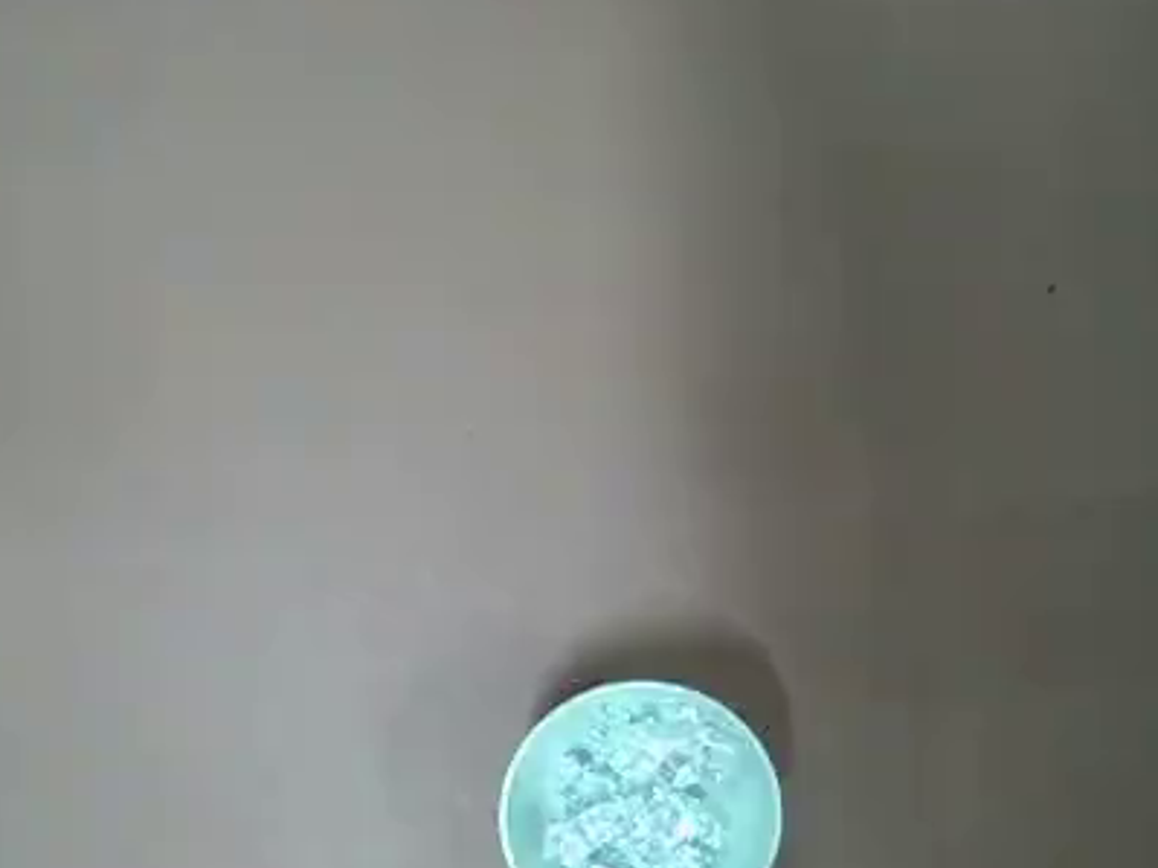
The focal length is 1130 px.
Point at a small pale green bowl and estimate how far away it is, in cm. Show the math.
Pixel: (747, 802)
Opposite edges: (500, 815), (779, 815)
Apparent span = 779 - 500 = 279 px
True span ≈ 13.6 cm
Distance = focal length · true span / apparent span = 1130 · 13.6 / 279 = 55.1 cm
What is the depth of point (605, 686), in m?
0.584
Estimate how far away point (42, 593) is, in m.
0.578
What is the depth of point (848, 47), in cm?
54.9
